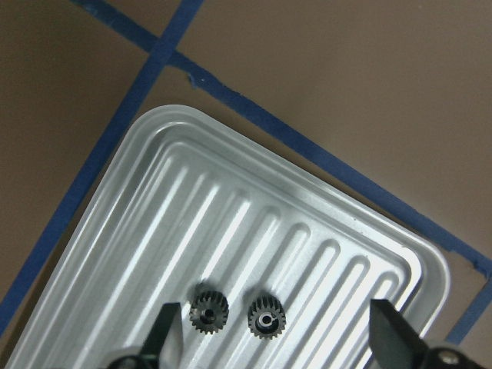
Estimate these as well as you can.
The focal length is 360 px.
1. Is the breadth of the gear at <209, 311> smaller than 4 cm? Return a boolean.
True
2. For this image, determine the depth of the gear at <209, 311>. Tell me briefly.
Somewhere near 20.4 cm.
